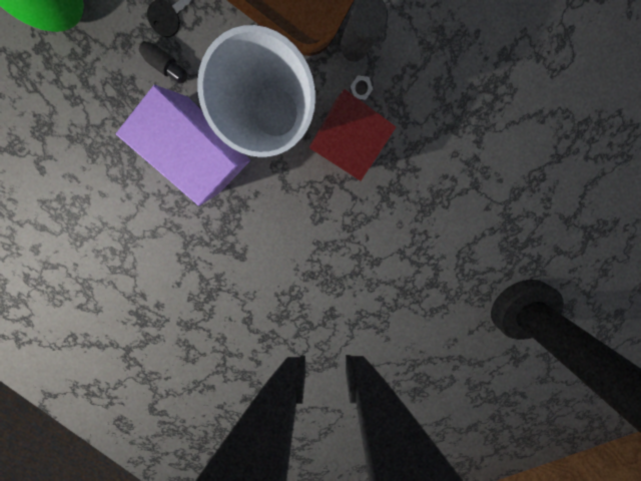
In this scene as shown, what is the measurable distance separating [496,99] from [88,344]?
0.580 metres

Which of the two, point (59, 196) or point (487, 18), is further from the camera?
point (59, 196)

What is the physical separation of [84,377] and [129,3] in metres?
0.460

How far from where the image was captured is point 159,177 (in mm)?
277

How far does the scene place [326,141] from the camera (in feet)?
0.734

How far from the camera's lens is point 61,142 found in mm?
259

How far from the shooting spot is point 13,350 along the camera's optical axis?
345mm

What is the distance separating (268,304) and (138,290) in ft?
0.533

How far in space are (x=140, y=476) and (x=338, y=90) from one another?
0.691 m

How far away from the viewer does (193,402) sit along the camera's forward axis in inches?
15.79

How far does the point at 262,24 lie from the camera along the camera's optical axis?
0.226 meters

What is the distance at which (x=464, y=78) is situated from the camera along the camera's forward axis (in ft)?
0.856

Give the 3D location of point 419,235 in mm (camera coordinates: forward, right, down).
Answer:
(322, 123, -6)

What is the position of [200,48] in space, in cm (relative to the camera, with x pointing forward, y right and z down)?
(23.8, -11.0, -17.7)

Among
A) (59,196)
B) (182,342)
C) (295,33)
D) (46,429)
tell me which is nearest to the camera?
(295,33)

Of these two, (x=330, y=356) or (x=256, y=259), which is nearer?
(x=256, y=259)

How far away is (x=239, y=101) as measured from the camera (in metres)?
0.219
